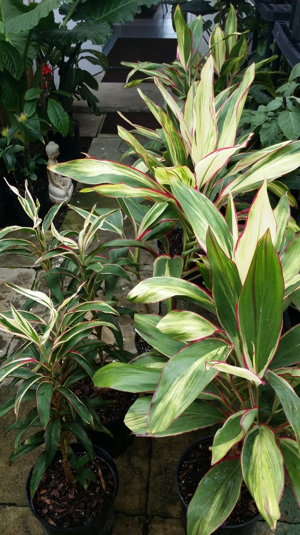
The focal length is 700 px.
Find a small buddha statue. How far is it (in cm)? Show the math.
Position in the image: (56, 179)
Opposite edges: (49, 141), (62, 201)
Apparent span = √((62 − 49)² + (201 − 141)²) = 61 px
True span ≈ 27.7 cm
Distance = focal length × true span ÷ apparent span = 700 × 27.7 ÷ 61 = 317.9 cm
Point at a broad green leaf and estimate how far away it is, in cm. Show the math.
Position in the image: (261, 307)
Opposite edges: (256, 374), (267, 230)
Apparent span = √((267 − 256)² + (374 − 230)²) = 144 px
True span ≈ 32.8 cm
Distance = focal length × true span ÷ apparent span = 700 × 32.8 ÷ 144 = 159.4 cm
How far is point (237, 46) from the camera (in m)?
2.643
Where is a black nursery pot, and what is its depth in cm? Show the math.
Position in the image: (68, 144)
Opposite edges: (69, 161), (72, 119)
Apparent span = √((72 − 69)² + (161 − 119)²) = 42 px
True span ≈ 20.2 cm
Distance = focal length × true span ÷ apparent span = 700 × 20.2 ÷ 42 = 336.7 cm
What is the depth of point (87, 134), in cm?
379.9
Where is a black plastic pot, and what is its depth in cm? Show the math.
Position in the image: (116, 438)
Opposite edges: (92, 441), (131, 432)
Apparent span = √((131 − 92)² + (441 − 432)²) = 40 px
True span ≈ 12.3 cm
Distance = focal length × true span ÷ apparent span = 700 × 12.3 ÷ 40 = 215.2 cm
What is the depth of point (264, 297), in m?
1.598
